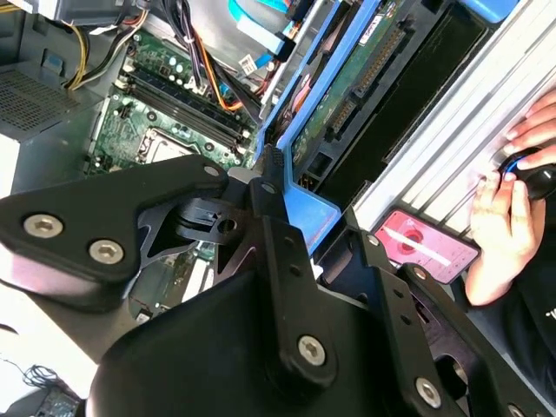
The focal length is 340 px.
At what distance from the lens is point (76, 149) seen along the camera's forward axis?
0.403m

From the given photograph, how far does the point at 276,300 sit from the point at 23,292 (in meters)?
0.046

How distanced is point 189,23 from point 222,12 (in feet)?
0.250

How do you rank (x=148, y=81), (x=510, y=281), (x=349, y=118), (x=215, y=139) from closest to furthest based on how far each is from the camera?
(x=349, y=118)
(x=148, y=81)
(x=215, y=139)
(x=510, y=281)

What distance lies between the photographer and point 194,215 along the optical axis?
0.337 feet

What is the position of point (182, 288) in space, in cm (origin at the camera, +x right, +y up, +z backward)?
(-12.3, -10.8, -45.0)

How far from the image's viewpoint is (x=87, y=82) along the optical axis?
0.396 m

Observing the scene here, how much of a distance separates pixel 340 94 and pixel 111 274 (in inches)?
3.89

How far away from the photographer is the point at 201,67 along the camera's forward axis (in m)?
0.331

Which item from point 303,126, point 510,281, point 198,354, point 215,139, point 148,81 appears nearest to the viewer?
point 198,354

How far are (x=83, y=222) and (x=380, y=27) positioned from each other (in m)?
0.108

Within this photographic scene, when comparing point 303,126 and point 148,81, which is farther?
point 148,81

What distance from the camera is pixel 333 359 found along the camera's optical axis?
64 millimetres

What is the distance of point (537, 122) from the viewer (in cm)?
39.0

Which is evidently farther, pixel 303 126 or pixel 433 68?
pixel 303 126

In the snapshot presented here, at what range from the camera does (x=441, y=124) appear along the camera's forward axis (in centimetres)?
41.9

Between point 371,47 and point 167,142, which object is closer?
point 371,47

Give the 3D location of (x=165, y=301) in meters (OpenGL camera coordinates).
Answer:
(-0.135, -0.115, -0.416)

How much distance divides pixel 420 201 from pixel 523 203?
117mm

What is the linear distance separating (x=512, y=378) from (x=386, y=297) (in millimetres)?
37

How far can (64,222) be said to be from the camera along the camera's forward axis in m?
0.066

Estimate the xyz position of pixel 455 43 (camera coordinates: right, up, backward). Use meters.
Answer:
(0.057, 0.052, -0.108)

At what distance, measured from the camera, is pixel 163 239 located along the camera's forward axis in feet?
0.326
